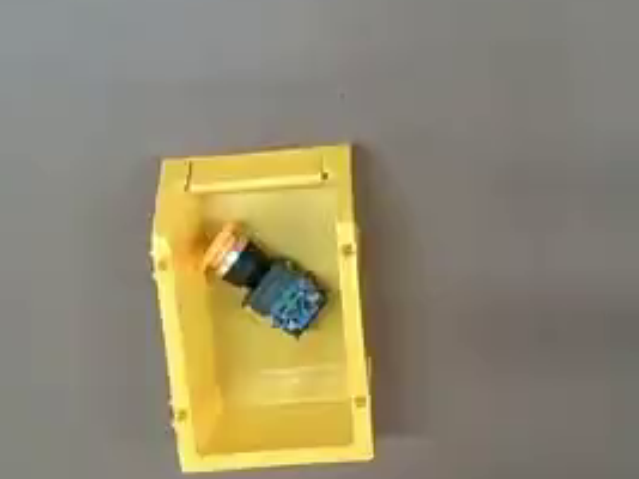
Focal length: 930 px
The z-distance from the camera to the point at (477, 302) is 23.6 in.
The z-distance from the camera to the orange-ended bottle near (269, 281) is 22.7 in.
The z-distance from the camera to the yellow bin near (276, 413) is 23.7 in.
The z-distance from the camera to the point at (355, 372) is 20.9 in.
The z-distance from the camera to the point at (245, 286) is 22.9 in.
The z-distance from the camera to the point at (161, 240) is 20.7 in.
